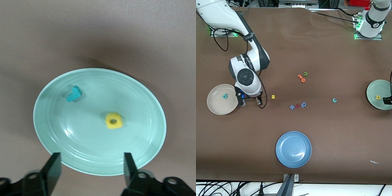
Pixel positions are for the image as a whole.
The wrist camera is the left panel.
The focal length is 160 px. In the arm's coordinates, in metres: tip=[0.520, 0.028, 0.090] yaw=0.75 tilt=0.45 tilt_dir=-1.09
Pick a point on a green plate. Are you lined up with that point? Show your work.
Green plate: pixel (141, 102)
Spot straight below the gripper: (102, 110)
Error right in the picture ≈ 0.057 m
Error up in the picture ≈ 0.020 m
Picture right, in the arm's axes = (cos(yaw), sin(yaw)) = (cos(0.75), sin(0.75)) = (0.732, 0.682)
Picture up, in the arm's axes = (-sin(yaw), cos(yaw)) = (-0.682, 0.732)
Move = error right × picture right + error up × picture up = 0.057 × (0.732, 0.682) + 0.020 × (-0.682, 0.732) = (0.028, 0.054) m
New position = tip + move = (0.520, 0.028) + (0.028, 0.054) = (0.548, 0.082) m
Distance to move = √(0.028² + 0.054²) = 0.061 m
Lined up (within 0.02 m)? 0.061 ≥ 0.02, so no
